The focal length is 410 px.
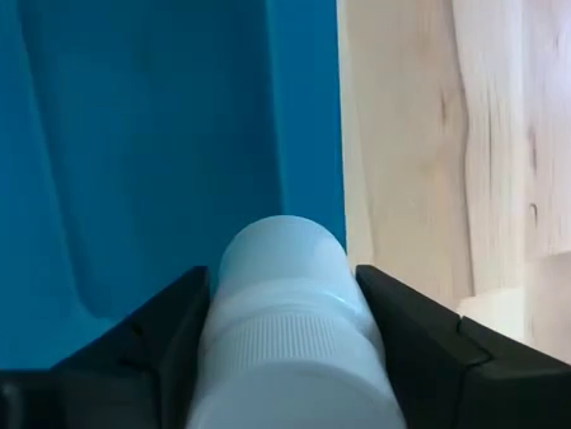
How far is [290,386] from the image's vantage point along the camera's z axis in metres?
0.06

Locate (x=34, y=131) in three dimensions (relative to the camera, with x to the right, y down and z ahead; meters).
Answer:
(-0.113, -0.037, 0.176)

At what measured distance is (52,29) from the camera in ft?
0.55

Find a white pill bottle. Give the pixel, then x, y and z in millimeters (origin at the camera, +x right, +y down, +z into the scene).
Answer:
(285, 335), at (0, 20, 68)

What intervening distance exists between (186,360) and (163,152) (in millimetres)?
134

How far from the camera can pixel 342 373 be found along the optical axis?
6.4 centimetres

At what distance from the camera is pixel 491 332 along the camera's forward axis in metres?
0.07

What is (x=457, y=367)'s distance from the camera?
6.5 centimetres

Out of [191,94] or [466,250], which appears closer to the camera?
[191,94]

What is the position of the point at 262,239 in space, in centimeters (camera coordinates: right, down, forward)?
(-0.6, 0.7, 10.6)

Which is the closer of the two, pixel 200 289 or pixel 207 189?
pixel 200 289

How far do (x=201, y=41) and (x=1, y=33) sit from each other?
0.276 ft

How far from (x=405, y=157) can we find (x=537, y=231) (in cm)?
9.2

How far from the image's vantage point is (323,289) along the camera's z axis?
83 millimetres

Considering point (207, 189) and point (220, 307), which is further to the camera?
point (207, 189)

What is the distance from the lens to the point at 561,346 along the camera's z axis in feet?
0.86

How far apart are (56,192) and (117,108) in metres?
0.05

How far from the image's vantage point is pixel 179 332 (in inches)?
2.69
